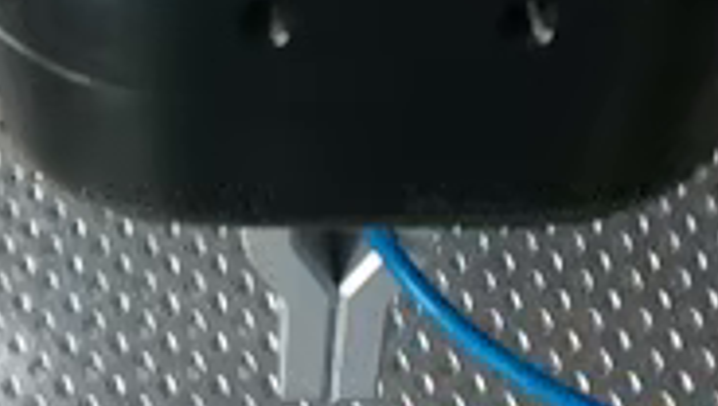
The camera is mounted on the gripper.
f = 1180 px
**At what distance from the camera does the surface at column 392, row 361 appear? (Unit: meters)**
0.466 metres

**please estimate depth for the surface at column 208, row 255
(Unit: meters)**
0.490 metres

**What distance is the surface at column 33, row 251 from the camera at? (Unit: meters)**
0.483 metres

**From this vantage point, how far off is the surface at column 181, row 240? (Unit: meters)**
0.494 metres

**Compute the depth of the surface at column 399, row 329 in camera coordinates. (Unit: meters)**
0.476 metres

